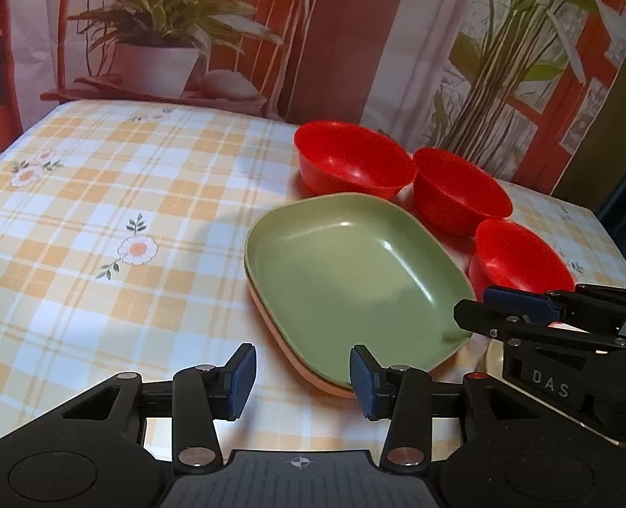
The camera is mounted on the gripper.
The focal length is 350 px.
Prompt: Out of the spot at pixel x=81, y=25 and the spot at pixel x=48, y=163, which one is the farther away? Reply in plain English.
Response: The farther one is the spot at pixel x=81, y=25.

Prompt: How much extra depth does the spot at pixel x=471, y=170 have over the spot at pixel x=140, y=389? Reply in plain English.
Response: Close to 260 mm.

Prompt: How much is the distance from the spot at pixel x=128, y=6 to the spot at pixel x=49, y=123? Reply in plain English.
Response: Best guess: 198 mm.

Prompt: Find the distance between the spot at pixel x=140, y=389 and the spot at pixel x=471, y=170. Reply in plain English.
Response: Around 359 mm.

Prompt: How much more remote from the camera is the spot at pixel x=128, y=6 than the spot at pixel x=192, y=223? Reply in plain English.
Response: It's 96 mm farther away.

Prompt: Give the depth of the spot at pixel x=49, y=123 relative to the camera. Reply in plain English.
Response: About 320 mm from the camera.

